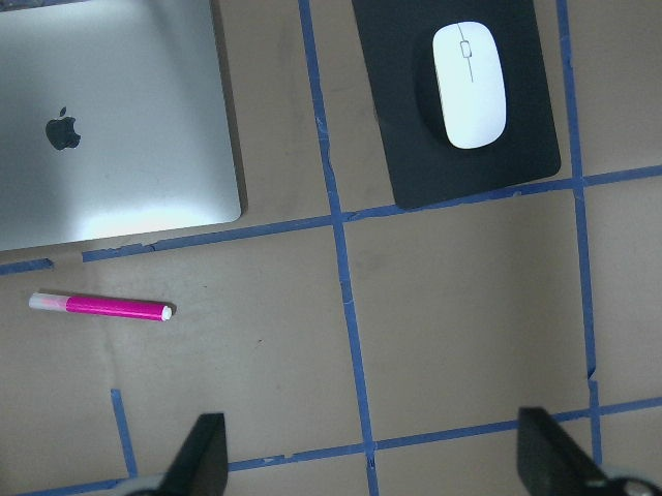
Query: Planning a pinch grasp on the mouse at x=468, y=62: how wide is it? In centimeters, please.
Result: roughly 5.8cm
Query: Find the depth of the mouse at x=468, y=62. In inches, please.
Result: roughly 16.7in
